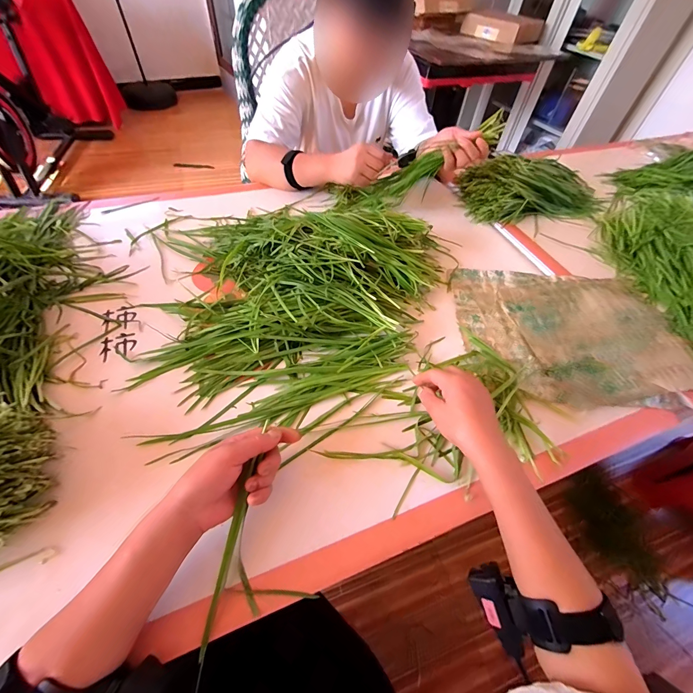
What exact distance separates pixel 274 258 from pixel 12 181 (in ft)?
6.688

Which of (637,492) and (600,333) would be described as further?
(637,492)

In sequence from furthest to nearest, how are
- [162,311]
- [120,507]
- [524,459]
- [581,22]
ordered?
[581,22], [162,311], [524,459], [120,507]

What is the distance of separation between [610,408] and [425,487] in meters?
0.295

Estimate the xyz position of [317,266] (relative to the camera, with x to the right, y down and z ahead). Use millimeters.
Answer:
(-46, -129, 522)

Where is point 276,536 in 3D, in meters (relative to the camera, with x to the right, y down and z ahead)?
(-0.076, 0.206, 0.351)

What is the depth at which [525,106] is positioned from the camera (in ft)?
6.628

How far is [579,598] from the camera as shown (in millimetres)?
268

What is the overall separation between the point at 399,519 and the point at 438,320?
311 mm

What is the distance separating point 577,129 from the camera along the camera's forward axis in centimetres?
183.1

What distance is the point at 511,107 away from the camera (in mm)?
2078

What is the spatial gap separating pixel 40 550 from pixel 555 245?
0.931 metres

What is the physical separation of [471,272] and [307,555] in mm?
525

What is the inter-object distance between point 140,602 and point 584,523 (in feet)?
4.150

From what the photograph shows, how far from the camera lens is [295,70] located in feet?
2.434

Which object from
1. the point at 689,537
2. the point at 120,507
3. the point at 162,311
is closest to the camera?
the point at 120,507

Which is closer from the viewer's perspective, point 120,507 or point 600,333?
point 120,507

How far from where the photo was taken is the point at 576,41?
1.812 m

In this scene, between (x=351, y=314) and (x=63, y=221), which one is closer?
(x=351, y=314)

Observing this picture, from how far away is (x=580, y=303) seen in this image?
1.839ft

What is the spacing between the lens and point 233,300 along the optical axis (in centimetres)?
51.6

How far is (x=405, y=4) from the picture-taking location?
0.650 metres

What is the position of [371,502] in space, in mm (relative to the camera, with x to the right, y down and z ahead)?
(29, 178, 369)
